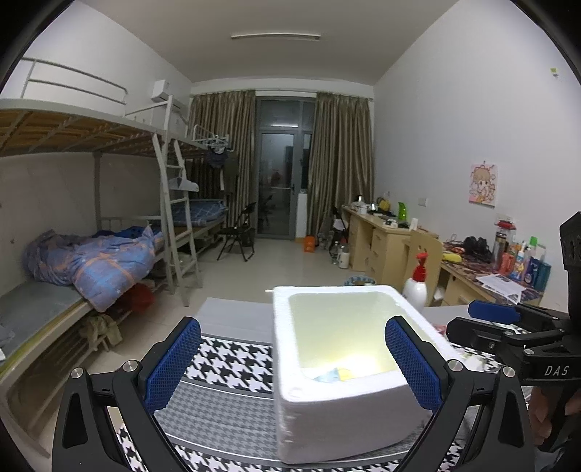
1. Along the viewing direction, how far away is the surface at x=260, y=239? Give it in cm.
398.1 centimetres
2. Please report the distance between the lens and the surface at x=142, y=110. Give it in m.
1.401 metres
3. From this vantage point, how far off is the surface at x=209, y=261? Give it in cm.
282.1 centimetres
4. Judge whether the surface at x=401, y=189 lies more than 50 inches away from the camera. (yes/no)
Yes
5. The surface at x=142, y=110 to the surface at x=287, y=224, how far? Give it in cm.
304.9 centimetres
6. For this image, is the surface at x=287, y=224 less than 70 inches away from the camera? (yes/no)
No
